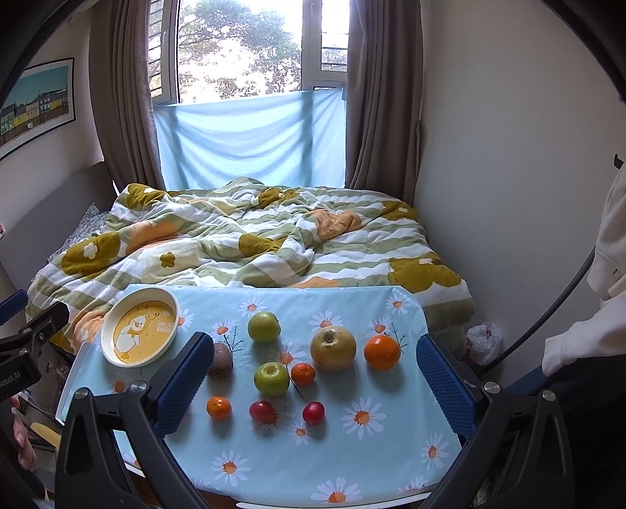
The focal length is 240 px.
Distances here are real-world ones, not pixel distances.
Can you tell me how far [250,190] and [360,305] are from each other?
1.04 m

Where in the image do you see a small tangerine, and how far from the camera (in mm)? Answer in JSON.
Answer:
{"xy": [302, 373], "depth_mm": 326}

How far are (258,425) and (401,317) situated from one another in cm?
32.0

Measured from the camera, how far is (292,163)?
59.43 inches

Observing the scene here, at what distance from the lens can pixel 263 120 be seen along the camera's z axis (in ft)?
4.32

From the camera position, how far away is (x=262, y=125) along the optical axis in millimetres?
1337

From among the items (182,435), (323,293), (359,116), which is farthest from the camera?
(359,116)

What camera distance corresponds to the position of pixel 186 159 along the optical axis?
141.3cm

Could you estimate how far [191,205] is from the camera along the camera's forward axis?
99.0cm

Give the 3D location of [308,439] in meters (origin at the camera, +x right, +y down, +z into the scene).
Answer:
(-0.008, 0.238, 0.272)

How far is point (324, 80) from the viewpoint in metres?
1.17

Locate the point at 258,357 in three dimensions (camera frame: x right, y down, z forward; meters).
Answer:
(-0.092, 0.149, 0.376)

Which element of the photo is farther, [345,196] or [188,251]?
[345,196]

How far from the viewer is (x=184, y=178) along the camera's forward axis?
149.9 centimetres

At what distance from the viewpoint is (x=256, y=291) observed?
1.624 ft

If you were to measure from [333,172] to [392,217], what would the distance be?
67.4 cm

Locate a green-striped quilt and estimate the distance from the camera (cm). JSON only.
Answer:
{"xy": [254, 243], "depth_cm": 87.0}

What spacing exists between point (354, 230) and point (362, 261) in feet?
0.68

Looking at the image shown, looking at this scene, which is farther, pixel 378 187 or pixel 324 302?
pixel 378 187
